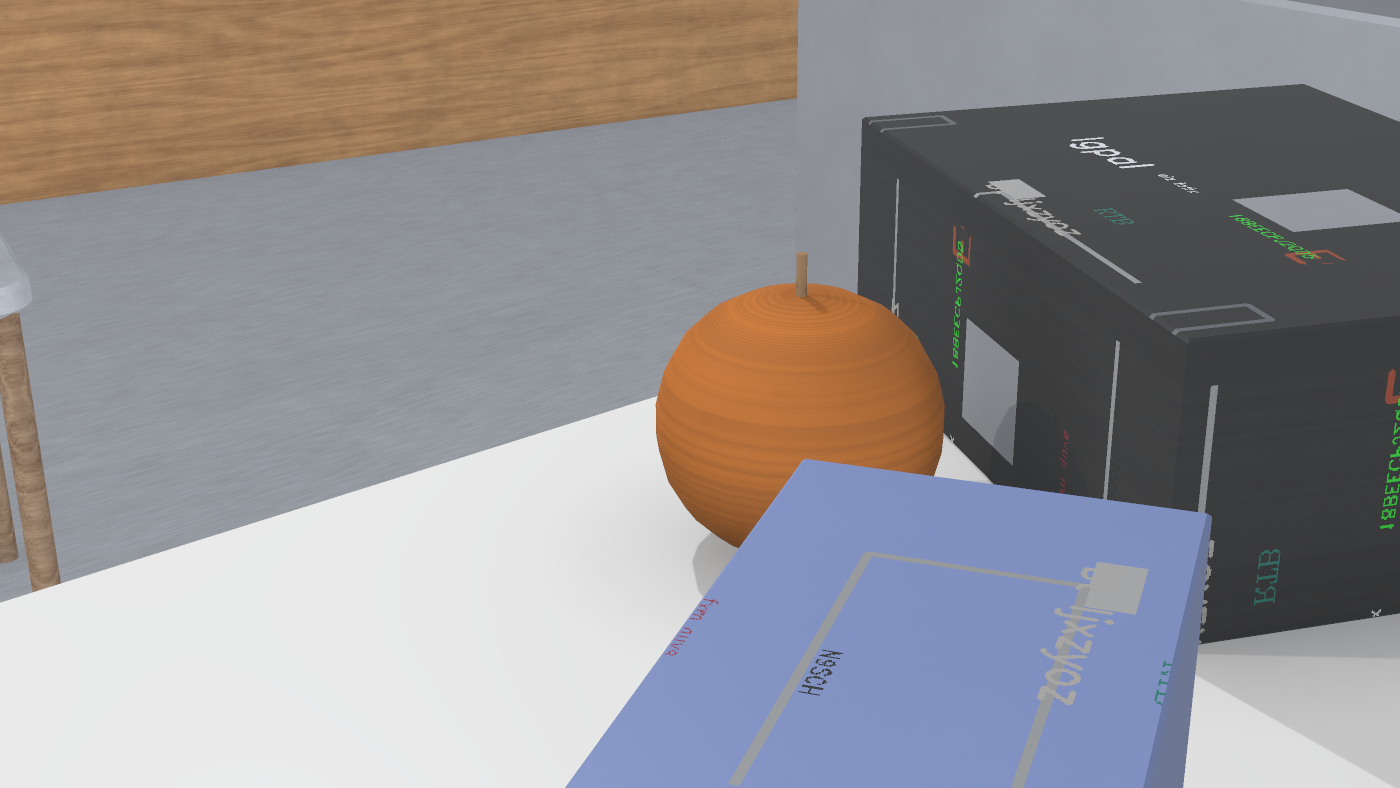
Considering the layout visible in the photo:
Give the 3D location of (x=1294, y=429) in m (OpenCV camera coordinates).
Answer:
(0.125, 0.007, 0.395)

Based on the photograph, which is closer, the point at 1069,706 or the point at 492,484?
the point at 1069,706

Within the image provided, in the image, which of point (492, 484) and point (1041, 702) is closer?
point (1041, 702)

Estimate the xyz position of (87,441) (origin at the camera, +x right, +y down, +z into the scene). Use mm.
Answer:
(-835, 65, 2562)

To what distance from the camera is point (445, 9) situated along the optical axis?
153.46 inches

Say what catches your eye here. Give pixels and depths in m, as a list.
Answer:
- box [1167,321]: 0.390 m

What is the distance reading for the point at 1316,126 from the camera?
0.538m

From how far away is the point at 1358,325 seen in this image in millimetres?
390

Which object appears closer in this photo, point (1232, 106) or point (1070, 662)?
point (1070, 662)

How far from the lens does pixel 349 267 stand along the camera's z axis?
3.246m

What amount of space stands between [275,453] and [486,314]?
587 millimetres

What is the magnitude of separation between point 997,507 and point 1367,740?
12.3 cm

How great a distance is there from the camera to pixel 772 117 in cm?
420.1

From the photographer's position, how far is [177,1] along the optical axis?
3.639m

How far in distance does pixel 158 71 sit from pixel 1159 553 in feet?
11.884

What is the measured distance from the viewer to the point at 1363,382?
1.298 ft

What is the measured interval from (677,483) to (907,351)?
6.1 centimetres

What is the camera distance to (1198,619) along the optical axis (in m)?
0.299
